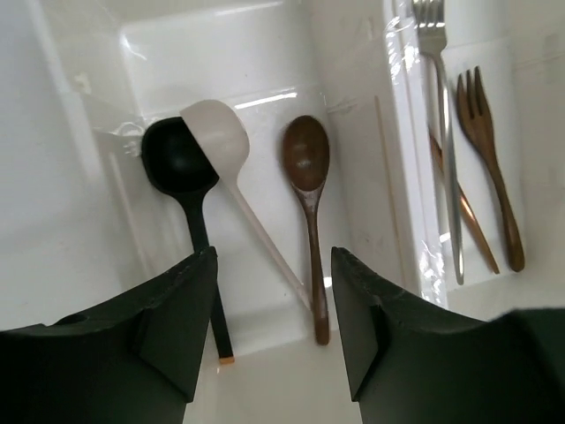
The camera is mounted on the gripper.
If you're looking at the brown spoon seen at (305, 143) in the image and want to look at the white spoon seen at (214, 124) next, which way do you shift your gaze, right or left?
Answer:
left
After a horizontal flip of the image, would the white spoon seen at (214, 124) sit on the right side of the brown spoon seen at (305, 143)?
Answer:
yes
Is the black spoon seen at (179, 170) lost if only the right half of the frame is kept?
Answer:
yes
Which half of the frame is the better place to drop a tool that must not touch the black spoon seen at (179, 170), left or right?
Answer:
right
If you ran np.fliplr on the photo, which side would the dark fork seen at (473, 110) appear on, right or left?
Answer:
left
